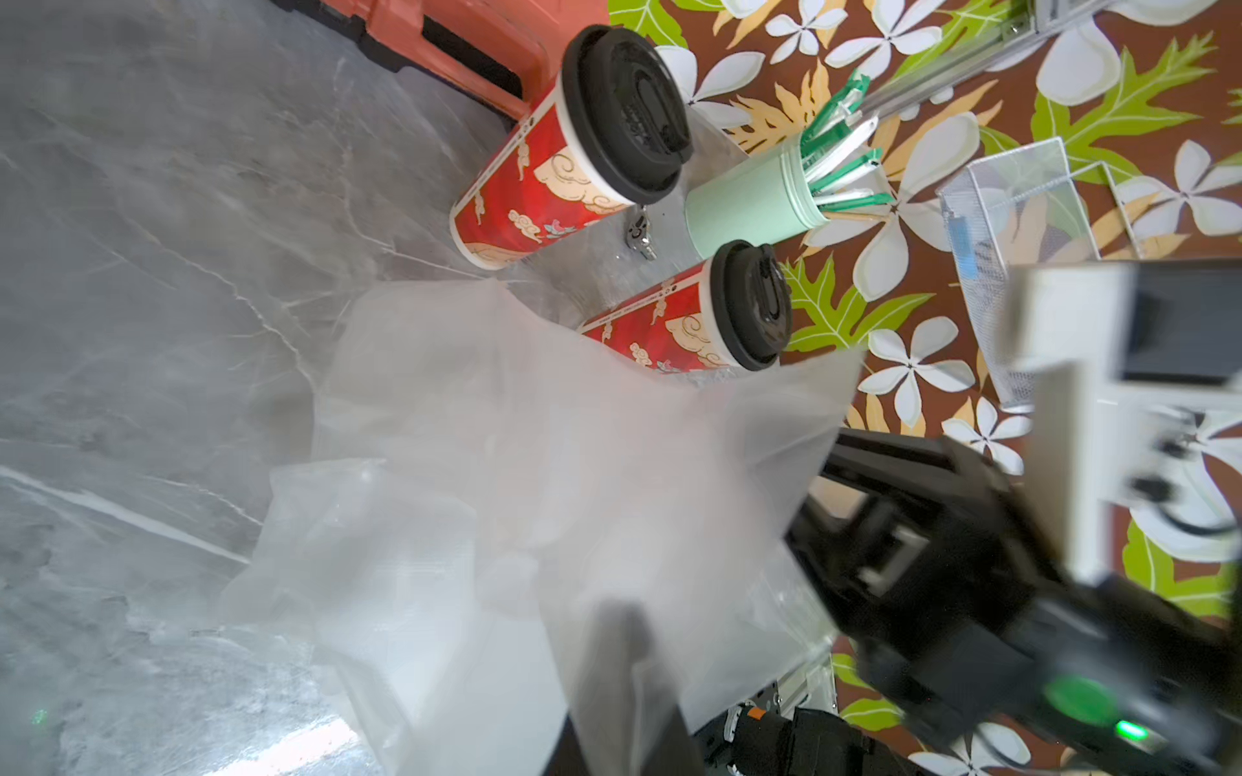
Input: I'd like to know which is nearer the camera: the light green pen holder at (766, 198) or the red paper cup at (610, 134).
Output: the red paper cup
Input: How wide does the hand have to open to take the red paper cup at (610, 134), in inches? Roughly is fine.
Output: 3 inches
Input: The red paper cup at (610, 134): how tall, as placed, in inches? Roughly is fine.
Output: 7 inches
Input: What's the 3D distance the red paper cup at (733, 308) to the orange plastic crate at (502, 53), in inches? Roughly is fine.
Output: 11 inches
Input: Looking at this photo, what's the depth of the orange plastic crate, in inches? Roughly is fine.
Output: 14 inches
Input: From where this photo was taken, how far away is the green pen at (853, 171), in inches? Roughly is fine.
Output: 21 inches
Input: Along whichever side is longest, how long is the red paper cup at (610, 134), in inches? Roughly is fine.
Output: 6 inches
